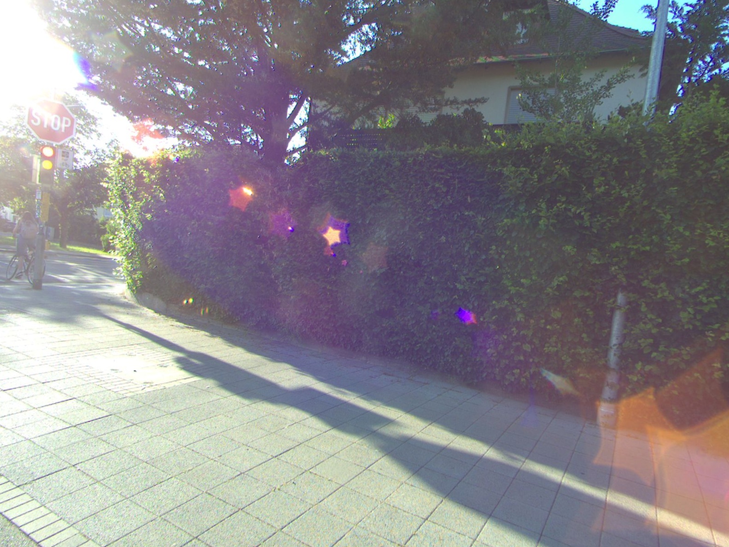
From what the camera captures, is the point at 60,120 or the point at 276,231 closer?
the point at 276,231

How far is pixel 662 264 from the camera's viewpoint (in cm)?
448

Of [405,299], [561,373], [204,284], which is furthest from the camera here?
[204,284]

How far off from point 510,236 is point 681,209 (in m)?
1.64

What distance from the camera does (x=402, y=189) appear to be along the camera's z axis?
5.92m

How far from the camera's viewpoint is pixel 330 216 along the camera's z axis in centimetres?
646

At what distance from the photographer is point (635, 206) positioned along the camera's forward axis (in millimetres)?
4593

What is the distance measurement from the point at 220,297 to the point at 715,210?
6.90 meters

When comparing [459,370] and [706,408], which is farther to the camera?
[459,370]

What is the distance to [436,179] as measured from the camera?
571 centimetres

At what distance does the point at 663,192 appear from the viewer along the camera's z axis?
4425 mm

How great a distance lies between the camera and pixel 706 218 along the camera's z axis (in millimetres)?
4262

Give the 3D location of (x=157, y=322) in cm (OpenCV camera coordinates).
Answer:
(-352, 81, 782)

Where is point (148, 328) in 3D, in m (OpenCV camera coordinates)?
(-3.42, 0.85, 7.28)

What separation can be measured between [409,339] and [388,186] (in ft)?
6.43

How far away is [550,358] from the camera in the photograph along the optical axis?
507cm

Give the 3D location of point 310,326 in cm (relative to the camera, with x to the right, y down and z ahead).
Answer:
(-81, 77, 689)

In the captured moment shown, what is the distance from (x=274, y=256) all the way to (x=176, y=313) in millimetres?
2630

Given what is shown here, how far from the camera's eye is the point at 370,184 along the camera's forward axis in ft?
20.6

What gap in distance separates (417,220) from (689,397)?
3433mm

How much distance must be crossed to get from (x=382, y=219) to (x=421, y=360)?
6.08 ft

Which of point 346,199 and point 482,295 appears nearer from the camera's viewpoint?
point 482,295

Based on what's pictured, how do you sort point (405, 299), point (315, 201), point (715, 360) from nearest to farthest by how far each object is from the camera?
point (715, 360) < point (405, 299) < point (315, 201)
